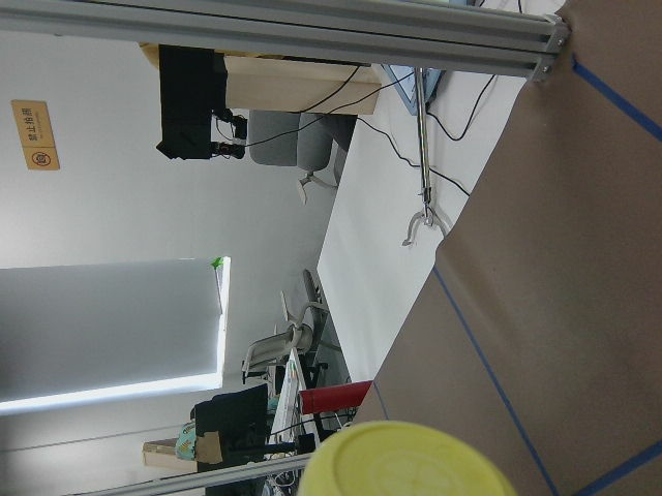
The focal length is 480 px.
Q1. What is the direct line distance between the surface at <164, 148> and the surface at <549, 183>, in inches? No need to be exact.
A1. 38 inches.

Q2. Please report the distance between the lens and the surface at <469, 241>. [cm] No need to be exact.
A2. 74 centimeters.

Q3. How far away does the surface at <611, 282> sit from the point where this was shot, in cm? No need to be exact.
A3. 50 centimeters.

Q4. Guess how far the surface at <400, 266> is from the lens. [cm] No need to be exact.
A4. 118 centimeters.

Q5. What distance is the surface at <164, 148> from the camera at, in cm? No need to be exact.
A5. 123 centimeters.

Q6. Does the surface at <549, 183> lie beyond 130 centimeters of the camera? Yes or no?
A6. No.

